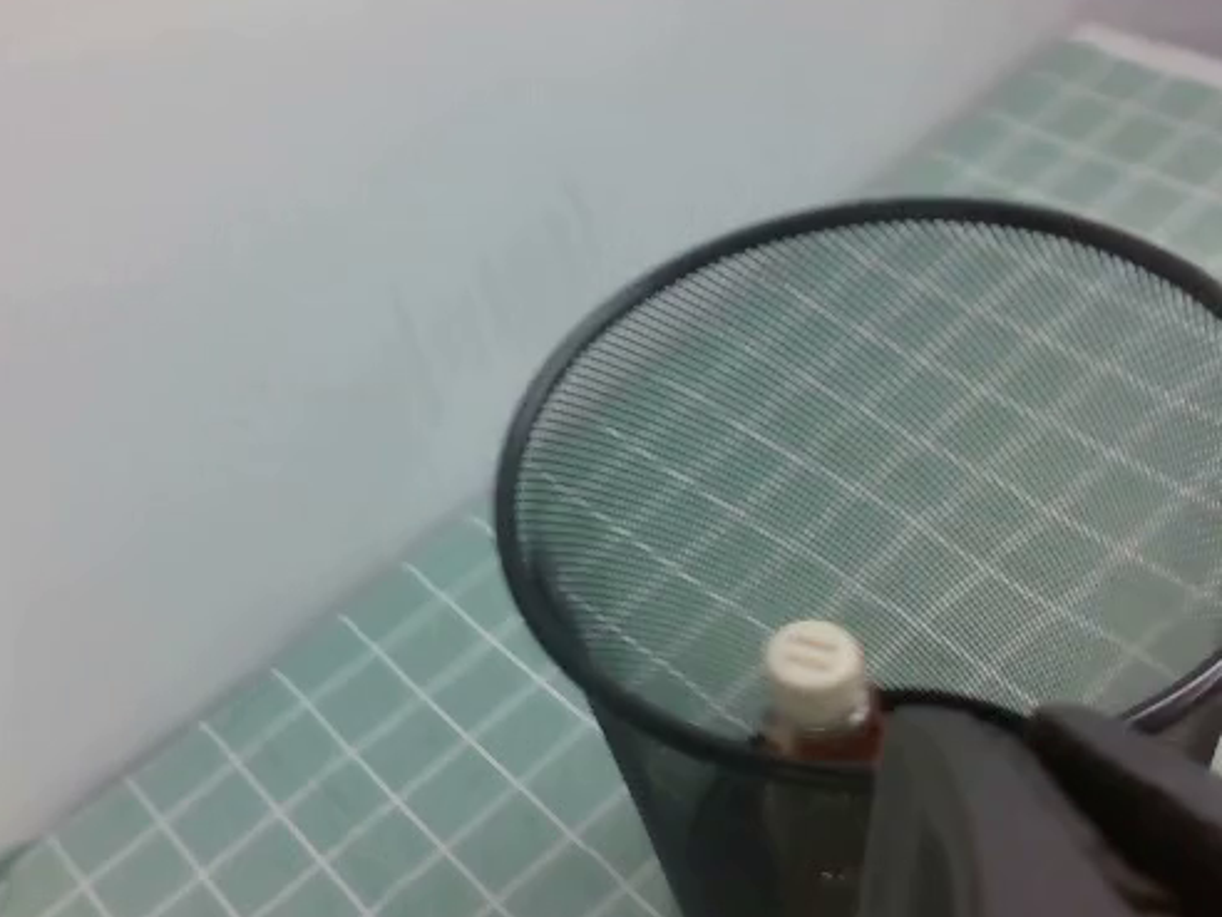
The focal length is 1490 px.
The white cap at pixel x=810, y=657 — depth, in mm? 494 millimeters
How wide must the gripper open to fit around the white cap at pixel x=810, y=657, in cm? 2.9 centimeters
